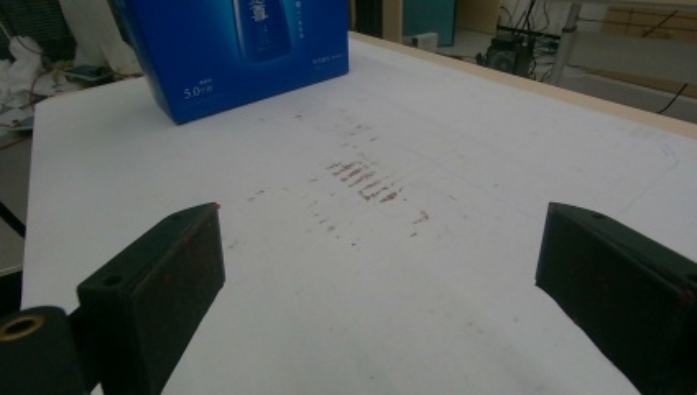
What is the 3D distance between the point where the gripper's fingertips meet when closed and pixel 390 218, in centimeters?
15.9

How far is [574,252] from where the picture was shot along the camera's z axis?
3.35 inches

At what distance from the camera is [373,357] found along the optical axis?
0.606 ft

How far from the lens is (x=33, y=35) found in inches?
87.83

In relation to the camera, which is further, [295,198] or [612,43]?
[612,43]

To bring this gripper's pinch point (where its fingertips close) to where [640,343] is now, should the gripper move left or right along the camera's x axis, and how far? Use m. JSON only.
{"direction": "right", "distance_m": 0.048}

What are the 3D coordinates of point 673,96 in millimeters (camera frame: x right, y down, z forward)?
(1493, -463, 1632)

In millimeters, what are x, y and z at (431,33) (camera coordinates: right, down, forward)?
(565, -1107, 2414)

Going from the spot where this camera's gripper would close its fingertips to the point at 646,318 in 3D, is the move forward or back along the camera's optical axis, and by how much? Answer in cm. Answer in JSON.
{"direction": "back", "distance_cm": 4.5}

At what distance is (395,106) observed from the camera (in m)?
0.425

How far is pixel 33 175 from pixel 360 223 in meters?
0.344

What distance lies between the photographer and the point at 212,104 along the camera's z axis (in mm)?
430

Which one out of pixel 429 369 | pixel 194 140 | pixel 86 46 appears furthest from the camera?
pixel 86 46

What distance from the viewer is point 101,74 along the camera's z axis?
209.6 cm

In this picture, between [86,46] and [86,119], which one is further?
[86,46]

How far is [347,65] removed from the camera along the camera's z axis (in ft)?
1.695

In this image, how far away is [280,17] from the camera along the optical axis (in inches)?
16.98

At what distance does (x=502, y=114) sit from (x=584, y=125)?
7.9 cm

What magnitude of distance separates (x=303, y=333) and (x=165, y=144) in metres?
0.292

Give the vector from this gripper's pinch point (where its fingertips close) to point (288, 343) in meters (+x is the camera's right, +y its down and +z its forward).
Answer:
(-0.041, 0.073, 0.083)

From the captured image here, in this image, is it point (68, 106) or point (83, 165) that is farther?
point (68, 106)

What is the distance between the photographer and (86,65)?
221.7 cm

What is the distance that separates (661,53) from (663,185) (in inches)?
57.34

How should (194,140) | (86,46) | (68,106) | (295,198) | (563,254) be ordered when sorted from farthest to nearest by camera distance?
(86,46)
(68,106)
(194,140)
(295,198)
(563,254)

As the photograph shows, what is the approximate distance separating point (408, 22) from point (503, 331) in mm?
2567

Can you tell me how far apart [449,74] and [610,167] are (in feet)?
0.836

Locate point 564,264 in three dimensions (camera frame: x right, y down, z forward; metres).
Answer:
(0.054, 0.017, 0.089)
